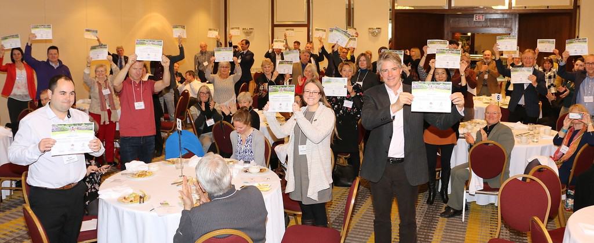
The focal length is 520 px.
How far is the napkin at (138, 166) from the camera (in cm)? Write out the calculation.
Endpoints: (125, 167), (148, 164)
Physical size ≈ 20.4 cm
Size in pixels = √((148 − 125)² + (167 − 164)²) = 23 px
Depth = focal length × physical size ÷ size in pixels = 520 × 20.4 ÷ 23 = 461.2 cm
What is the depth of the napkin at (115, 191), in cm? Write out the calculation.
Endpoints: (98, 196), (132, 189)
Physical size ≈ 26.1 cm
Size in pixels = √((132 − 98)² + (196 − 189)²) = 35 px
Depth = focal length × physical size ÷ size in pixels = 520 × 26.1 ÷ 35 = 387.8 cm
